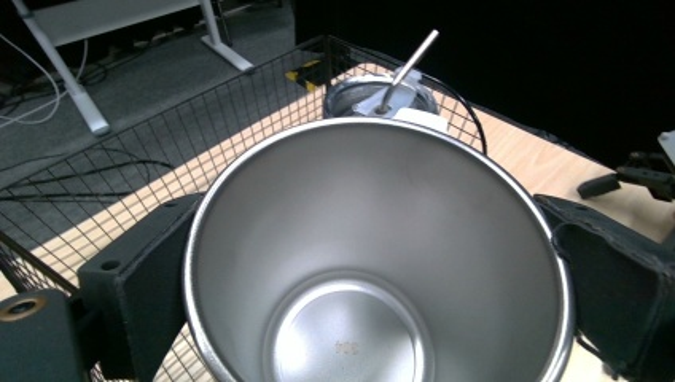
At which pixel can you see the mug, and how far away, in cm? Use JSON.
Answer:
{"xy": [374, 263], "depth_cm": 11.7}

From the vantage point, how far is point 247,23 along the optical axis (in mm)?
2178

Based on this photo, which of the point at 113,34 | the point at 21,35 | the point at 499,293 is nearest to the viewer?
the point at 499,293

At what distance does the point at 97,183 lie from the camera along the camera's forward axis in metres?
1.30

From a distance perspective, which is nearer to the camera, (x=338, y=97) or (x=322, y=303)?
(x=322, y=303)

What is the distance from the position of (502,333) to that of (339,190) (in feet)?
0.19

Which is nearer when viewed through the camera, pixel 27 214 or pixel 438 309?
pixel 438 309

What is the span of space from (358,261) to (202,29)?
2398 millimetres

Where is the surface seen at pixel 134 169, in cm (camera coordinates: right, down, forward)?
(-80.0, -8.6, 135.3)

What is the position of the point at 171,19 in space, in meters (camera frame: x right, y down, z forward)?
(-0.977, -1.006, 2.011)

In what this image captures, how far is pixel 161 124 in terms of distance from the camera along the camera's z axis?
152.3cm

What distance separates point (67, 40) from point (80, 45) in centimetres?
18.2

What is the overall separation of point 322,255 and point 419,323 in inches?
1.48

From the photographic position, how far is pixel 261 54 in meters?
1.92

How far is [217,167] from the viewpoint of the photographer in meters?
0.47

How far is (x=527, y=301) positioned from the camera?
0.267ft

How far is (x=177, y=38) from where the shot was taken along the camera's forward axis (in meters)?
2.04

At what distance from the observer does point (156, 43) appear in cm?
199.9
